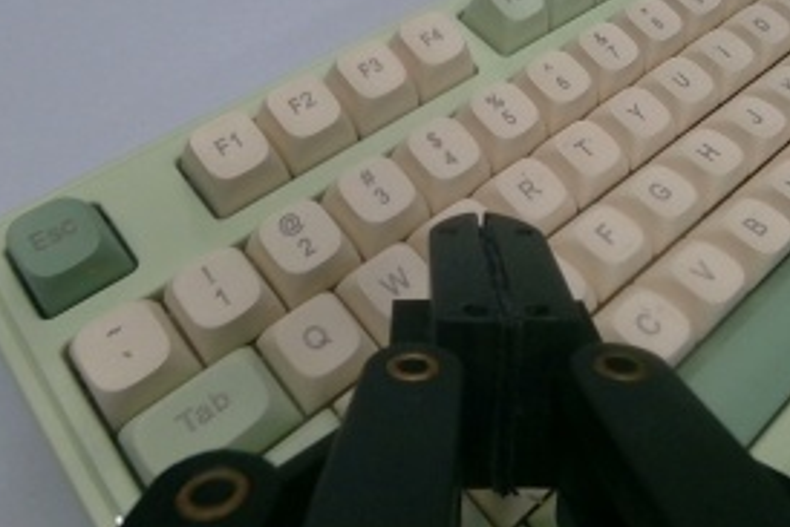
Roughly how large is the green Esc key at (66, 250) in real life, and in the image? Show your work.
Real span ≈ 1.9 cm
Edges: (41, 207), (92, 294)
Span in pixels = √((92 − 41)² + (294 − 207)²) = 101 px
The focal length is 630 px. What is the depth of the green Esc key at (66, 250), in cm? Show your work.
Depth = focal length × real span ÷ span in pixels = 630 × 1.9 ÷ 101 = 11.9 cm
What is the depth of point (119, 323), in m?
0.112
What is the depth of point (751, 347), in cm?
12.3
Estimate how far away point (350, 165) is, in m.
0.143
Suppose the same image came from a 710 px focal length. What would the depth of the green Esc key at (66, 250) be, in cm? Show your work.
Depth = focal length × real span ÷ span in pixels = 710 × 1.9 ÷ 101 = 13.4 cm
